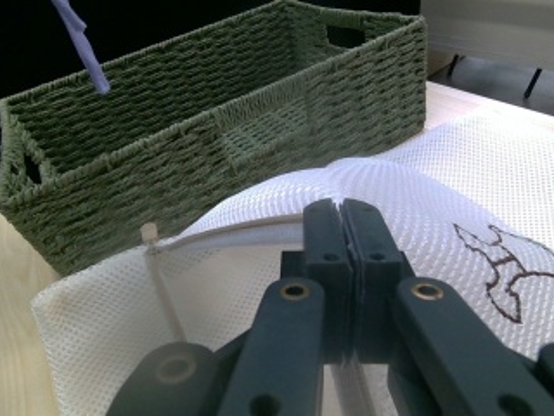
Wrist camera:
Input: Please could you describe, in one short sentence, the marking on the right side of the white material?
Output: It has a dark brown line design on it.
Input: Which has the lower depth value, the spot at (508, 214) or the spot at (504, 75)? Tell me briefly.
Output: Going with the spot at (508, 214).
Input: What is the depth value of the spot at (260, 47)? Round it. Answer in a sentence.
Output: That's 54 cm.
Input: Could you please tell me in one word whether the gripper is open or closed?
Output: Closed
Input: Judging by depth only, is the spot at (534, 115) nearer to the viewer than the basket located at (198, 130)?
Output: Nope
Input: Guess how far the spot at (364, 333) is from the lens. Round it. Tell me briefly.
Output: Roughly 8 cm.
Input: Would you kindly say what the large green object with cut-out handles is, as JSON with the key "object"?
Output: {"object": "basket"}
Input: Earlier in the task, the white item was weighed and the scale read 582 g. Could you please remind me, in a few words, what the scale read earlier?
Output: It read 582 g.
